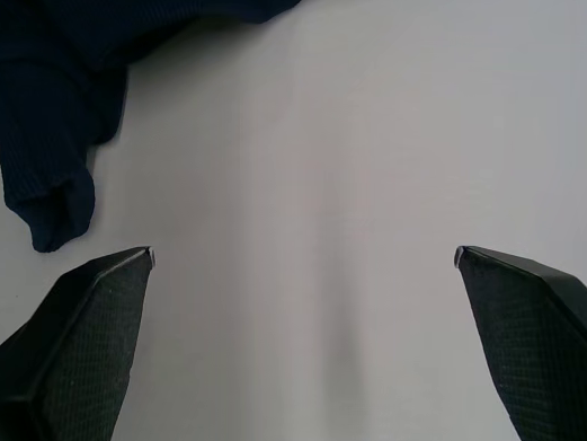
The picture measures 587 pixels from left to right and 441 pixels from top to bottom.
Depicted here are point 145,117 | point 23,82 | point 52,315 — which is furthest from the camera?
point 145,117

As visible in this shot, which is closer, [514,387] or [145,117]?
[514,387]

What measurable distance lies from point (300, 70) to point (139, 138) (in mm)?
85

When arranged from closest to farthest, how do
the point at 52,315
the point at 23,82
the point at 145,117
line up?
1. the point at 52,315
2. the point at 23,82
3. the point at 145,117

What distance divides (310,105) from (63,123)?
0.110 meters

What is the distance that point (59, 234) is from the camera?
169 mm

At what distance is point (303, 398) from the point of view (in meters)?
0.173

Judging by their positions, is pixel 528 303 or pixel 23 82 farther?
pixel 23 82

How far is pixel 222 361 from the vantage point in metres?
0.175

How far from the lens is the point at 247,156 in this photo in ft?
0.670

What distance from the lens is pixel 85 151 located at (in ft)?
0.582

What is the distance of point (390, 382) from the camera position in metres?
0.172

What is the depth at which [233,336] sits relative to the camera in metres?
0.179

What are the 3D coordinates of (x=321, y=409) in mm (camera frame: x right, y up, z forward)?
(11, -73, 171)

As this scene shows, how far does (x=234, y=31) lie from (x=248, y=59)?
22 mm

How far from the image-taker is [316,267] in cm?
18.9

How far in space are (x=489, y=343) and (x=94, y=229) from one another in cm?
16.1

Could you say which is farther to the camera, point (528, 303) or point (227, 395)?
point (227, 395)

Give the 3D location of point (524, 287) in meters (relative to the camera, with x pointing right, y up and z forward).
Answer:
(0.039, -0.011, 0.077)

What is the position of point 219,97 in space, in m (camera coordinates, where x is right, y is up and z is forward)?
(-0.035, 0.059, 0.211)

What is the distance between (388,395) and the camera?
171 mm

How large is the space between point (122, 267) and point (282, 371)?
109 millimetres

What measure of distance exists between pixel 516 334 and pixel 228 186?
142 millimetres
